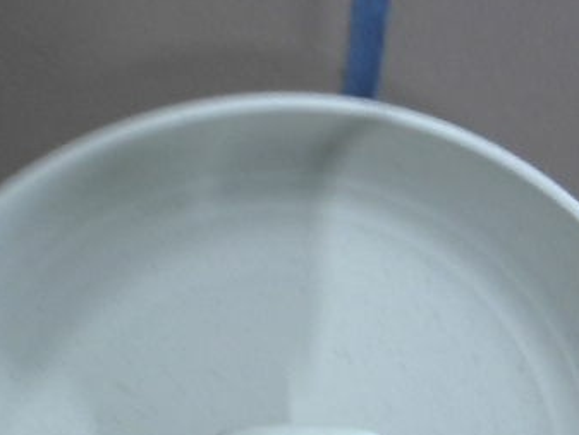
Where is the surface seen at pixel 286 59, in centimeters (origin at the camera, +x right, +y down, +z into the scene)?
(-0.1, -4.5, 22.4)

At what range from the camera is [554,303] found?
228 millimetres

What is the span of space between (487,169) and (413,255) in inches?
1.24

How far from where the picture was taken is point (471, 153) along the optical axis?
0.705 ft

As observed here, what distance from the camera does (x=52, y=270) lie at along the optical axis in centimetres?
21.2

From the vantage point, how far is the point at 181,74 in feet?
0.726

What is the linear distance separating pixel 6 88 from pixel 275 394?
0.113 m

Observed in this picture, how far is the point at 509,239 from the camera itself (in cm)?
22.5

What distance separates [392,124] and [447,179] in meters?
0.023

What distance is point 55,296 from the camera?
0.704 feet

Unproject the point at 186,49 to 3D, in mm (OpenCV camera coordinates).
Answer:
(-29, -47, 221)

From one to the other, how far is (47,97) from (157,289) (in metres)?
0.062

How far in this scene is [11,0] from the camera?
21.1cm

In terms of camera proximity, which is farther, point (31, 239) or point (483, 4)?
point (483, 4)

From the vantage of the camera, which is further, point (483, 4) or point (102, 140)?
point (483, 4)

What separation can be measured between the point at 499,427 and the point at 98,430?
0.111m

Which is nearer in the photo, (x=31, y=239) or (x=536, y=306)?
(x=31, y=239)

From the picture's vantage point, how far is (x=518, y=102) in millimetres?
229

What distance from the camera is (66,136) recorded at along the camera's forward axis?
0.219m

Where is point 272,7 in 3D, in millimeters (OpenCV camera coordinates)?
(-5, -59, 221)

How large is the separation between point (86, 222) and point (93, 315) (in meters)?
0.027
